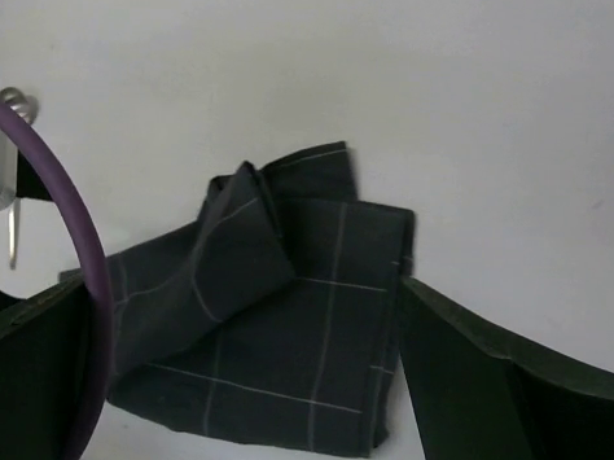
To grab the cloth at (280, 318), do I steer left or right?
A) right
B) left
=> A)
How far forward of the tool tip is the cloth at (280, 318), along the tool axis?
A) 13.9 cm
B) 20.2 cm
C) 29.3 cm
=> A)
